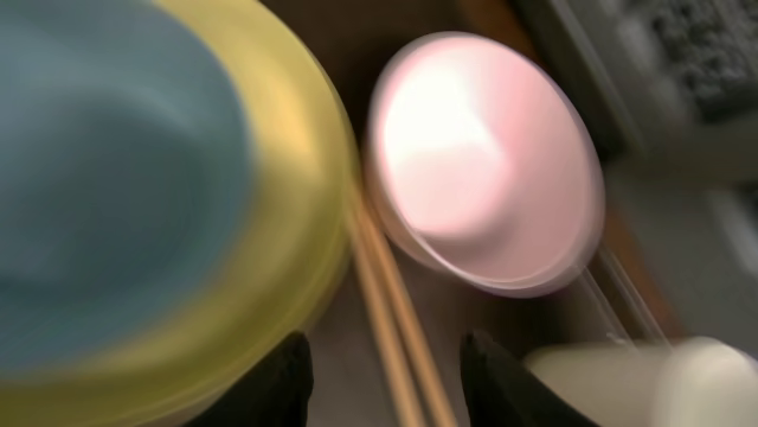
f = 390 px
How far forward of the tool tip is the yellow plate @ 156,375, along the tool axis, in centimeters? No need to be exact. Approx. 3 cm.
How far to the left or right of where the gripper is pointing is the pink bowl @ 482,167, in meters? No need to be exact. 0.06 m to the right.
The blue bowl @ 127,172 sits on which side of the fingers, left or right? I'd say left.
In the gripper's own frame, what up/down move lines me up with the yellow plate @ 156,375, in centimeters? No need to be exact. Move the gripper 4 cm down.
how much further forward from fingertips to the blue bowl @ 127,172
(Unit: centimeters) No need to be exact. Around 8 cm forward.
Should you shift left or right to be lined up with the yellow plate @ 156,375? Confirmed: left.
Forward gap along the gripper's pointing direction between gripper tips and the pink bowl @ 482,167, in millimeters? Roughly 142 mm ahead of the tips.
